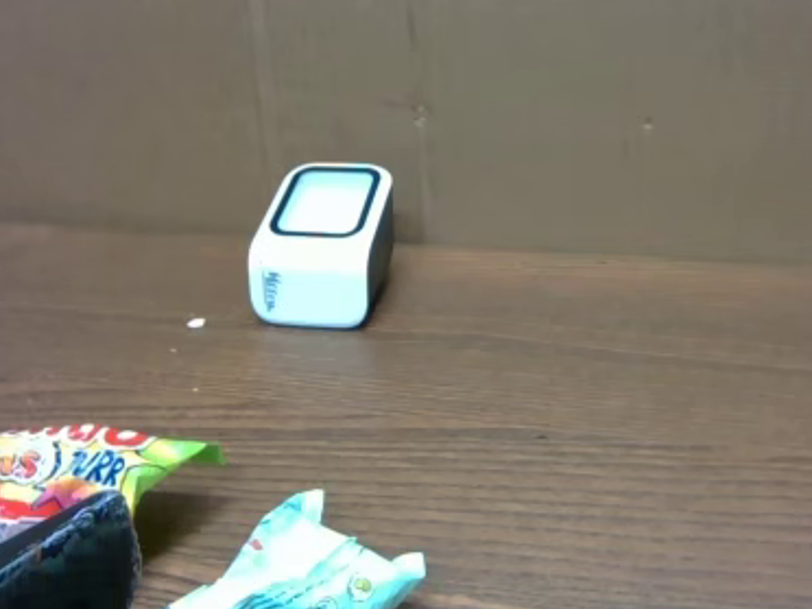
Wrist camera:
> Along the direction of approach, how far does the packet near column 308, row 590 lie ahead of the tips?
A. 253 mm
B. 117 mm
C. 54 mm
B.
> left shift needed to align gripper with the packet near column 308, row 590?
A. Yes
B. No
A.
